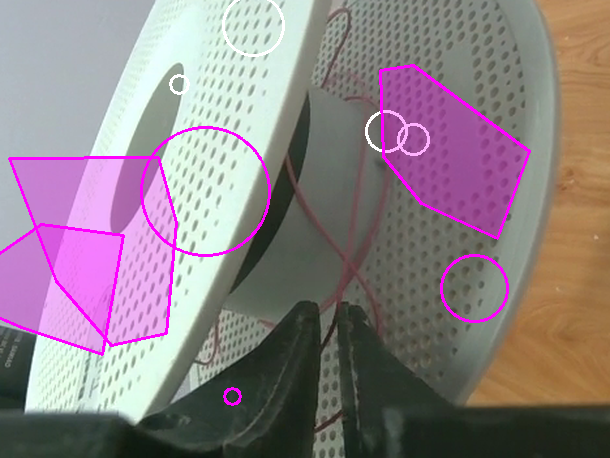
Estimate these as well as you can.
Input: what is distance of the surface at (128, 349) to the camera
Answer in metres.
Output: around 0.126 m
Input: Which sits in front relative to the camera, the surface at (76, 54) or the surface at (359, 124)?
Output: the surface at (359, 124)
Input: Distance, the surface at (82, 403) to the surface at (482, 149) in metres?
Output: around 0.118 m
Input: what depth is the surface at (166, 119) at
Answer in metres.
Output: around 0.199 m
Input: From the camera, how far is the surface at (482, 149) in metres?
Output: around 0.140 m
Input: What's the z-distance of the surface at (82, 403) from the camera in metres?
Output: around 0.141 m
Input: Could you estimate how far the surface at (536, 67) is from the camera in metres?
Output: around 0.131 m
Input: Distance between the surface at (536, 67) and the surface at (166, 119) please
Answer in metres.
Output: around 0.123 m
